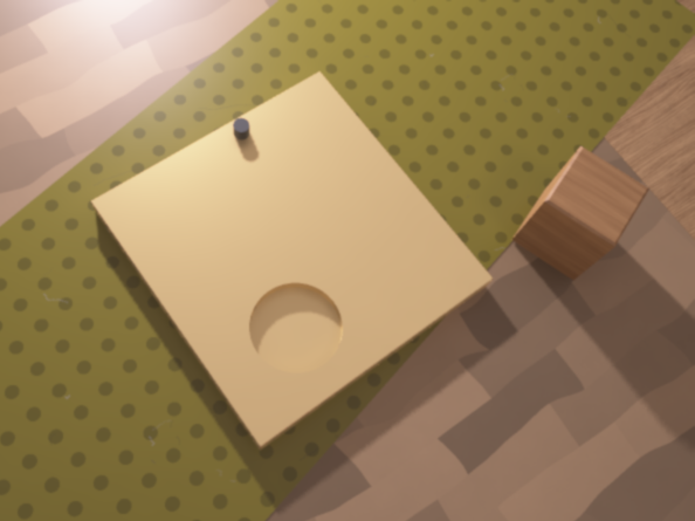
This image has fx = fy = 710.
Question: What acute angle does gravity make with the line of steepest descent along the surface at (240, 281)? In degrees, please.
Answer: 90°.

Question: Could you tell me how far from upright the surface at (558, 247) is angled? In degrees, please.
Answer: 0°.

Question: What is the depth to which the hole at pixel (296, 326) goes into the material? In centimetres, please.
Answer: 0.8 cm.

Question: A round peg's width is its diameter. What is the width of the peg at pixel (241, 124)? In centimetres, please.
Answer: 1.0 cm.

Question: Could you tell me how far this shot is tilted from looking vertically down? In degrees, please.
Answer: 23°.

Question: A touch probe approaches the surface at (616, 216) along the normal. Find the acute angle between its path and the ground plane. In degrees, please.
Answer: 90°.

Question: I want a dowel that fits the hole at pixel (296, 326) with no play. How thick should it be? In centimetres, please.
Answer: 5.3 cm.

